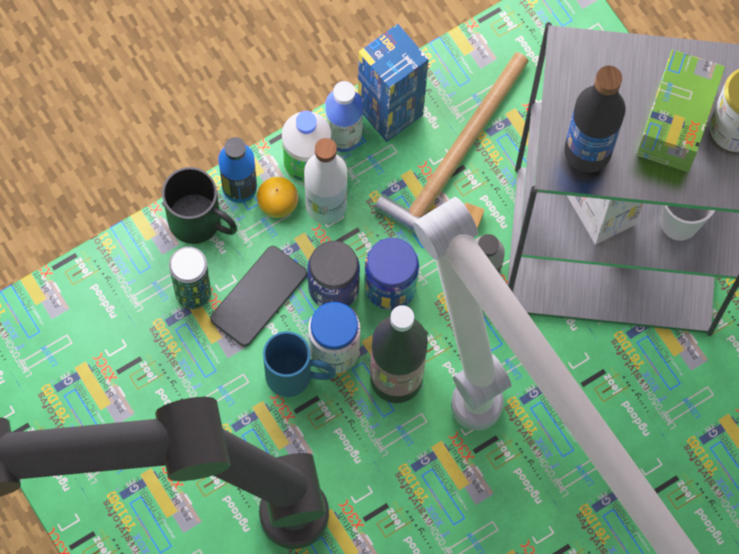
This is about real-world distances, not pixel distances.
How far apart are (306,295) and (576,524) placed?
1.669ft

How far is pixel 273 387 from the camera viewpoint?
129.05 inches

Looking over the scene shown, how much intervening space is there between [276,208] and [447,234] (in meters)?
0.553

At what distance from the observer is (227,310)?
3329 millimetres

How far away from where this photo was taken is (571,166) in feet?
9.372

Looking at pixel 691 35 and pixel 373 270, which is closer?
pixel 373 270

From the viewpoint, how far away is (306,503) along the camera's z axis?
305.2 centimetres

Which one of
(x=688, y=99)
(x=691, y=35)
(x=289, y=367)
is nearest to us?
(x=688, y=99)

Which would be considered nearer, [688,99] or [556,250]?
[688,99]

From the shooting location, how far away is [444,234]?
2.836 meters

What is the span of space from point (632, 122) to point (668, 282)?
0.524 m

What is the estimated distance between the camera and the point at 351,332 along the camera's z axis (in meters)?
3.195

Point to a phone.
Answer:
(258, 296)

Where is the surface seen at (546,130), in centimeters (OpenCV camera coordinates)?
(22.0, -18.3, 287.1)

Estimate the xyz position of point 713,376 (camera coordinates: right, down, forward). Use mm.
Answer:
(494, 144, 3317)

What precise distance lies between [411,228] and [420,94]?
0.195 m

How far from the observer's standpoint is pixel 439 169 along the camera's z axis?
3384mm

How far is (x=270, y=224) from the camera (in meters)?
3.379
